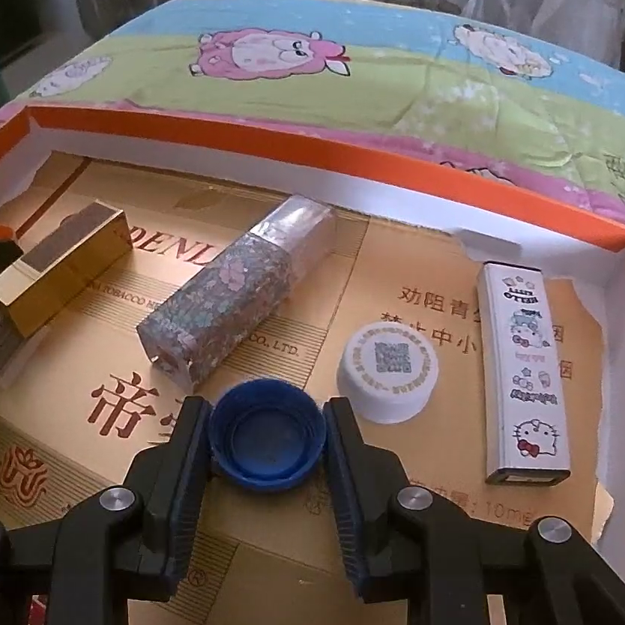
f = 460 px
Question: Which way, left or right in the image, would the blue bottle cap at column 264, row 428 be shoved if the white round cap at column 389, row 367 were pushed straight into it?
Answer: left

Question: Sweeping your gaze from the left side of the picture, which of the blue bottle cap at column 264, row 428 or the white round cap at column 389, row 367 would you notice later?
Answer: the white round cap

